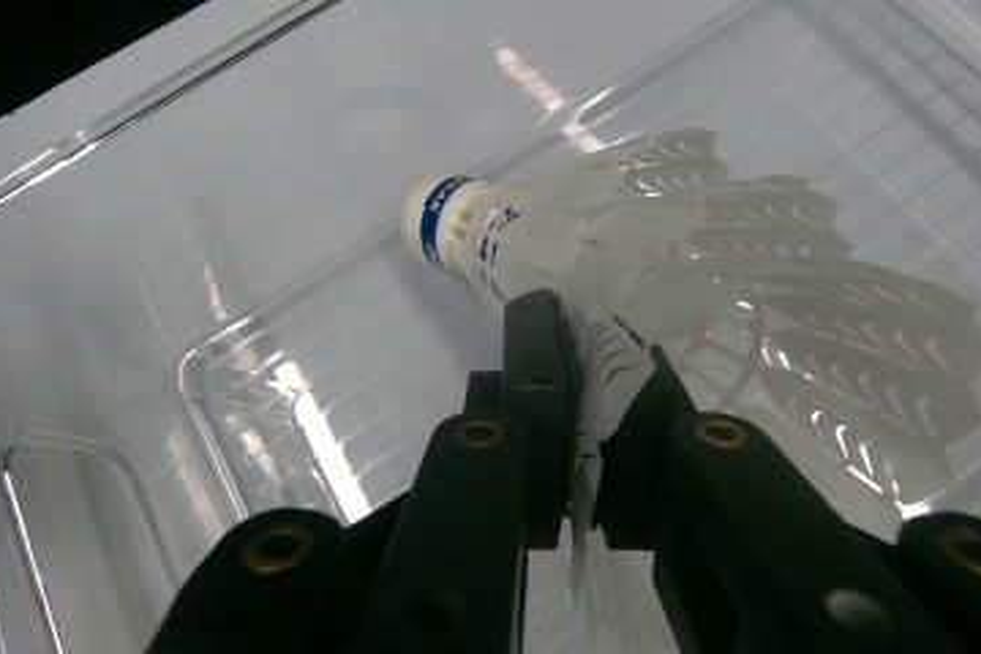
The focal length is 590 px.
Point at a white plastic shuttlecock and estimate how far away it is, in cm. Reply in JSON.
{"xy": [862, 399], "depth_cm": 13.6}
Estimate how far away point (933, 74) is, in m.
0.176
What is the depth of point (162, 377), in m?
0.180
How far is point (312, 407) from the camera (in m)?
0.171
